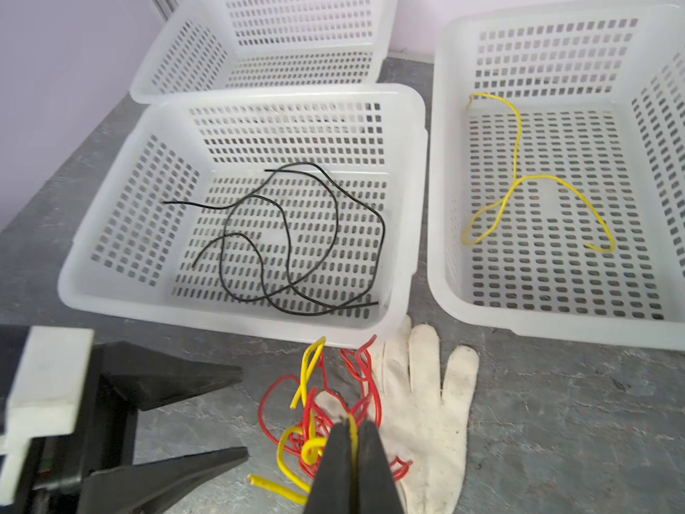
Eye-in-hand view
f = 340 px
(1) How far does the surface at 39,412 lie from the point of view of this shot? I need it in cm.
Solution: 12.7 centimetres
(2) How far does the surface at 140,216 lie from the point of view of this shot? I need it in cm.
Solution: 41.9 centimetres
(3) How far does the surface at 205,476 lie from the point of view of this shot? I need it in cm.
Solution: 20.9 centimetres
(4) How far does the surface at 326,100 lie from the point of view of this shot? I need it in cm.
Solution: 38.5 centimetres
(5) How far does the surface at 297,346 lie from the point of view of this shot? I need it in cm.
Solution: 38.2 centimetres
(6) How far does the surface at 341,85 lie from the point of view of this shot? I need it in cm.
Solution: 37.7 centimetres
(7) Based on this photo, what's the distance between the surface at 326,100 and the surface at 205,476? I need it in cm.
Solution: 34.3 centimetres
(8) The surface at 564,458 — depth? I need it in cm.
Solution: 29.2 centimetres
